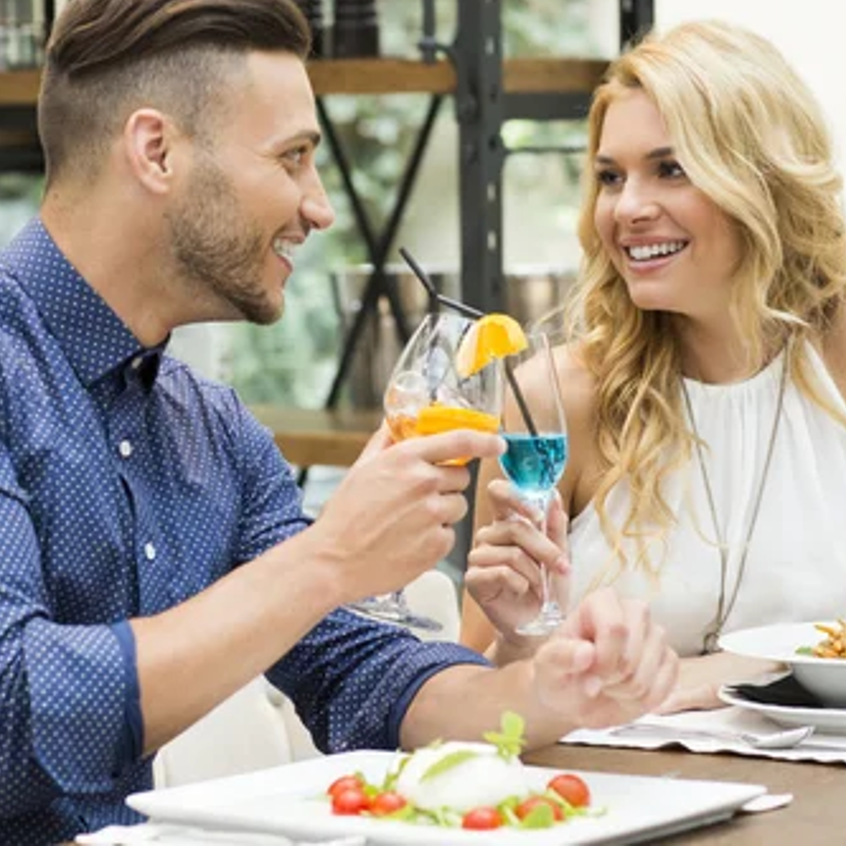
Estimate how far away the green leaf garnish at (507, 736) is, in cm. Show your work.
Opposite edges: (507, 711), (507, 760)
Real span ≈ 3.1 cm
Apparent span = 760 − 711 = 49 px
Focal length ≈ 3950 px
Distance from the camera = focal length × real span ÷ apparent span = 3950 × 3.1 ÷ 49 = 249.9 cm
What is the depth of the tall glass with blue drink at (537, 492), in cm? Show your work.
Opposite edges: (533, 334), (533, 638)
Real span ≈ 22.3 cm
Apparent span = 638 − 334 = 304 px
Distance from the camera = focal length × real span ÷ apparent span = 3950 × 22.3 ÷ 304 = 289.8 cm
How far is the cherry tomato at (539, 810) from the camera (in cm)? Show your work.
Opposite edges: (515, 808), (562, 813)
Real span ≈ 3.0 cm
Apparent span = √((562 − 515)² + (813 − 808)²) = 47 px
Distance from the camera = focal length × real span ÷ apparent span = 3950 × 3.0 ÷ 47 = 252.1 cm
